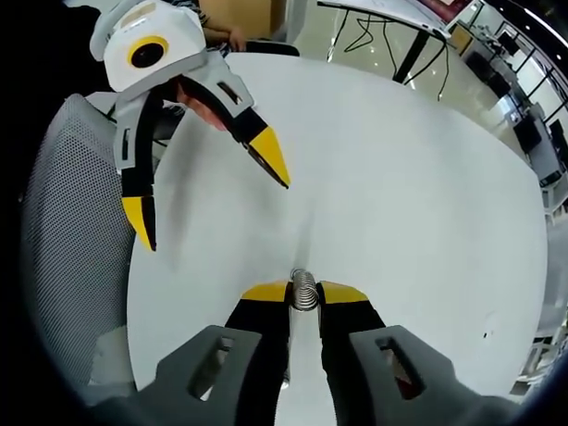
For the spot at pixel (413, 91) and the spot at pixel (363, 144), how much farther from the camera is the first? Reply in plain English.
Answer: The range offset of the spot at pixel (413, 91) beyond the spot at pixel (363, 144) is 3.9 cm.
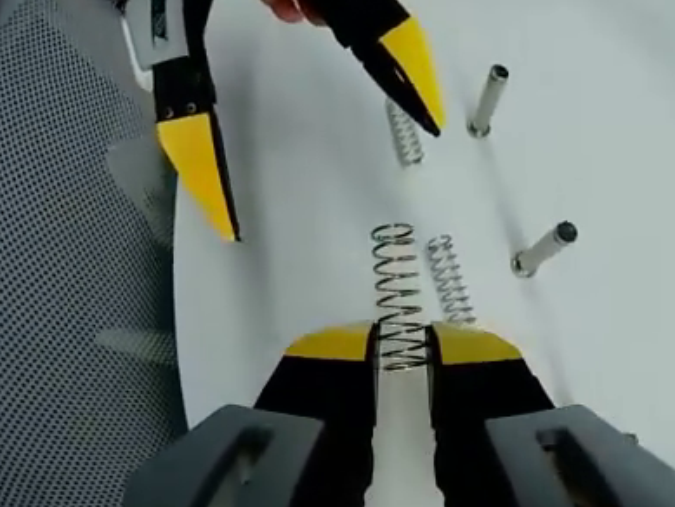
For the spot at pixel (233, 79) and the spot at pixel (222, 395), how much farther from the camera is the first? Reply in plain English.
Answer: The range offset of the spot at pixel (233, 79) beyond the spot at pixel (222, 395) is 8.4 cm.
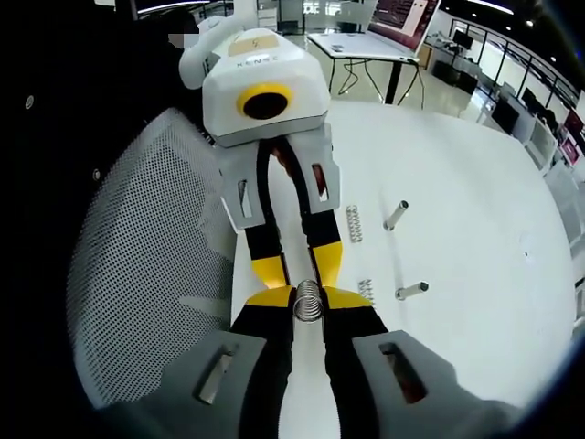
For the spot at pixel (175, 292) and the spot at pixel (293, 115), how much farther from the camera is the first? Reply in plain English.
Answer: The range offset of the spot at pixel (175, 292) beyond the spot at pixel (293, 115) is 8.0 cm.
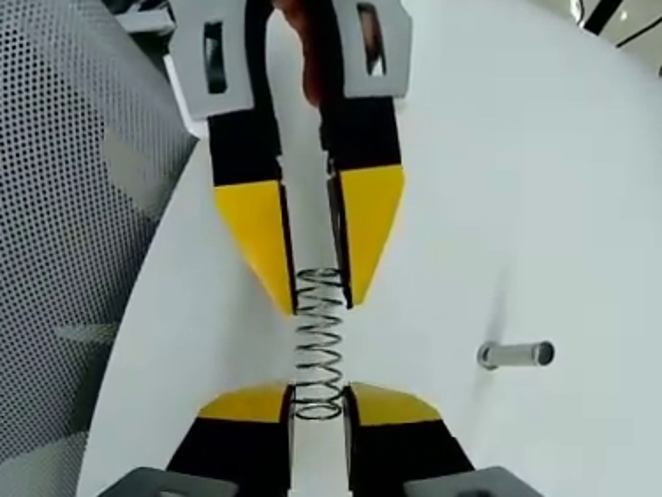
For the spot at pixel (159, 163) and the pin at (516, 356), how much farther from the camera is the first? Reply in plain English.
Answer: The range offset of the spot at pixel (159, 163) beyond the pin at (516, 356) is 5.8 cm.
